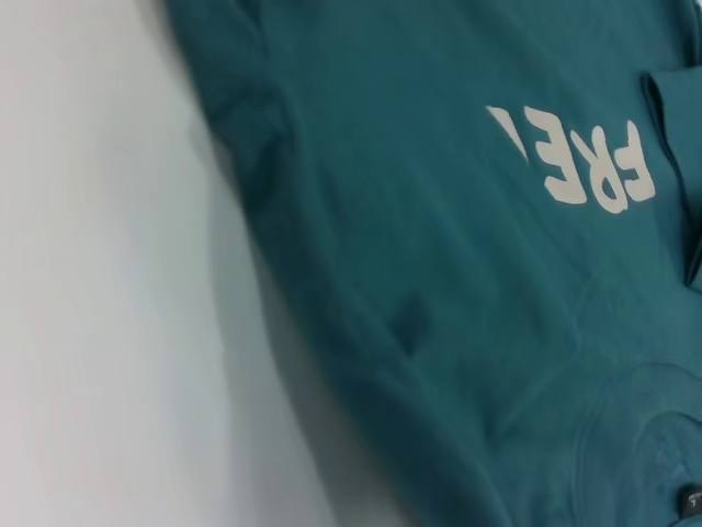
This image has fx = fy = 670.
Q: I'm trying to tell which is farther from the camera, the spot at pixel [496, 146] or the spot at pixel [371, 501]. Reply in plain English.
A: Comparing how far the spot at pixel [496, 146] and the spot at pixel [371, 501] are from the camera, the farther is the spot at pixel [496, 146].
Q: Assess if the spot at pixel [21, 265] is at a larger distance from the camera than the spot at pixel [542, 384]. True or false?
A: False.
Q: Which is the more faraway one, the spot at pixel [217, 43] or the spot at pixel [18, 44]? Reply in plain English.
A: Seen from the camera, of the spot at pixel [217, 43] and the spot at pixel [18, 44] the further one is the spot at pixel [217, 43].
Q: How far is the spot at pixel [199, 417] from where the picture was taken (m)? Reply in plain English.
A: The range from the camera to the spot at pixel [199, 417] is 0.191 m.
